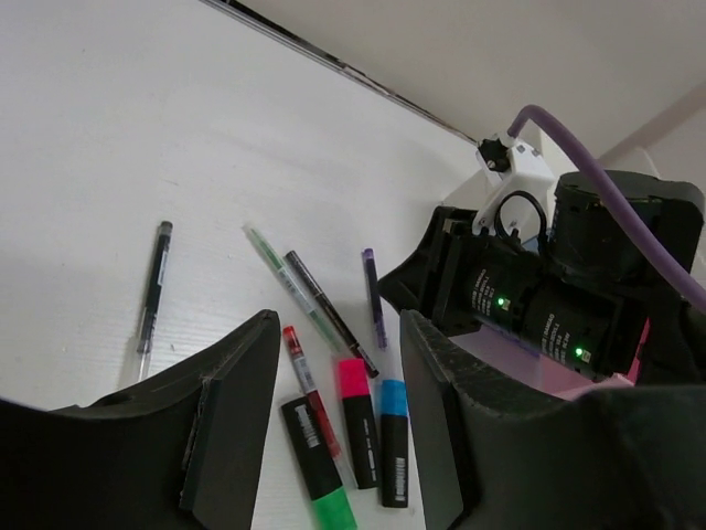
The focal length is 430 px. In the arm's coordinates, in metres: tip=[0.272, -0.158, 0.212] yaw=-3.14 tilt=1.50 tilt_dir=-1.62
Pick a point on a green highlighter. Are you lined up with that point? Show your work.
Green highlighter: at (332, 508)
Where the gripper would land if lowered straight down: (184, 435)
Offset right in the image ≈ 0.114 m
Offset up in the image ≈ -0.038 m
Image right, in the arm's axes = (cos(yaw), sin(yaw)) = (cos(-3.14), sin(-3.14)) = (-1.000, -0.002)
Image up, in the arm's axes = (-sin(yaw), cos(yaw)) = (0.002, -1.000)
Move = offset right * image right + offset up * image up = 0.114 * (-1.000, -0.002) + (-0.038) * (0.002, -1.000) = (-0.114, 0.038) m
New position = tip + move = (0.272, -0.158) + (-0.114, 0.038) = (0.158, -0.120) m
Length of the move = sqrt((-0.114)^2 + 0.038^2) = 0.120 m
Lined up (within 0.02 m)? 0.120 >= 0.02, so no
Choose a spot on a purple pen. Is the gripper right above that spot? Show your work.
Purple pen: at (368, 258)
Where the gripper would land if lowered straight down: (184, 435)
Offset right in the image ≈ 0.149 m
Offset up in the image ≈ 0.199 m
Image right, in the arm's axes = (cos(yaw), sin(yaw)) = (cos(-3.14), sin(-3.14)) = (-1.000, -0.002)
Image up, in the arm's axes = (-sin(yaw), cos(yaw)) = (0.002, -1.000)
Move = offset right * image right + offset up * image up = 0.149 * (-1.000, -0.002) + 0.199 * (0.002, -1.000) = (-0.149, -0.199) m
New position = tip + move = (0.272, -0.158) + (-0.149, -0.199) = (0.123, -0.357) m
Length of the move = sqrt((-0.149)^2 + (-0.199)^2) = 0.249 m
Lined up (within 0.02 m)? 0.249 >= 0.02, so no
